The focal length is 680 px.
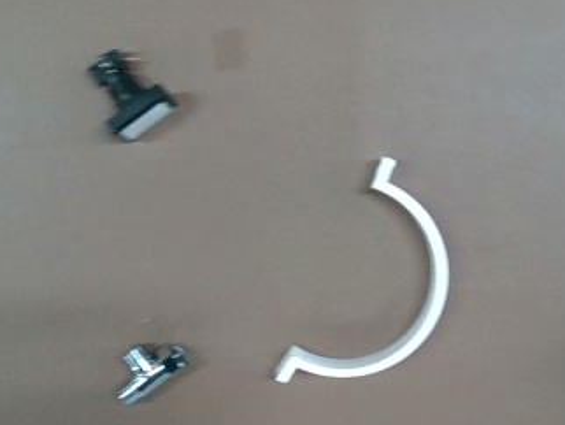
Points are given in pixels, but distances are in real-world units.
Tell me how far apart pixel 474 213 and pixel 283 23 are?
21.2 cm

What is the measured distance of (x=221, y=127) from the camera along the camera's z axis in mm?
541

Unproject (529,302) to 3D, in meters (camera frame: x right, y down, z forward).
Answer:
(0.202, 0.074, 0.543)

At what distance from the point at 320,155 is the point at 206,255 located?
0.120 meters

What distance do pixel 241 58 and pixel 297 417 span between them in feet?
0.952

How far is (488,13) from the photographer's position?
0.534m

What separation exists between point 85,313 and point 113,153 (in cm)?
12.9

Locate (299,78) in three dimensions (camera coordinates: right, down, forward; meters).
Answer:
(0.014, -0.104, 0.538)

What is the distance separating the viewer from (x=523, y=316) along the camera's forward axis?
1.784ft

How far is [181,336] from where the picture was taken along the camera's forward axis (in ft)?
1.799

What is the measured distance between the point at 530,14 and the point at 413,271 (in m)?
0.222

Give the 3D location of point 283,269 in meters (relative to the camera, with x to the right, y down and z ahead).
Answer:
(0.001, 0.046, 0.545)

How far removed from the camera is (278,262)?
54.4cm

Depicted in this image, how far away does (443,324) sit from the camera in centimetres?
54.5

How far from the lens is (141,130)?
21.02 inches

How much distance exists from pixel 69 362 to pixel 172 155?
0.187 meters

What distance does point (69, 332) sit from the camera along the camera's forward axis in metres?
0.549

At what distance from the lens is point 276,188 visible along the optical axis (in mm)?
542
